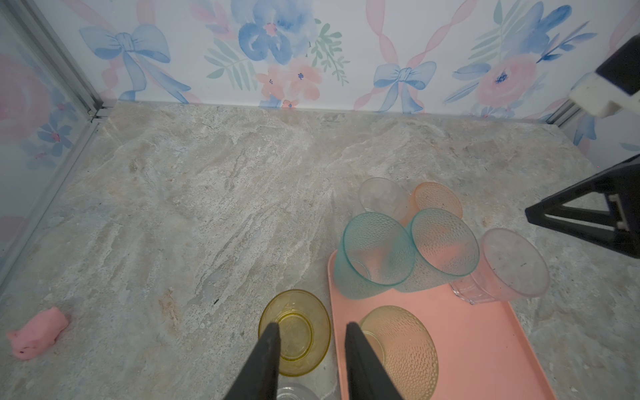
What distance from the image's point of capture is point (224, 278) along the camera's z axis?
12.61 inches

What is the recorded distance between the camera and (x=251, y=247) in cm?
34.8

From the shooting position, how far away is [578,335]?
0.336 metres

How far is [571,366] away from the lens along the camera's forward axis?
12.32 inches

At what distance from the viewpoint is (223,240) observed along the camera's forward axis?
0.348 meters

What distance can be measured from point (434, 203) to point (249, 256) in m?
0.289

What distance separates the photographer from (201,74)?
0.479 metres

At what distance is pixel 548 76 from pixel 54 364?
1.037 m

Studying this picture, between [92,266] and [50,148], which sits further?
[50,148]

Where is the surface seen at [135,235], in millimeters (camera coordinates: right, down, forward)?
(-269, 43, 336)

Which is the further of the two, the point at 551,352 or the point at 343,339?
the point at 551,352

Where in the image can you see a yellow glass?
(294, 332)

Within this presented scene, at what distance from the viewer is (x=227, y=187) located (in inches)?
15.67

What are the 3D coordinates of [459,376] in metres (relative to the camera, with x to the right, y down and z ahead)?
(0.186, 0.206, 0.289)

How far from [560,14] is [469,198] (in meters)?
0.393

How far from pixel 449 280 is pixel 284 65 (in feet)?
1.569

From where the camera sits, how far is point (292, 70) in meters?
0.490

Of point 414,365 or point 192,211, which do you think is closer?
point 414,365
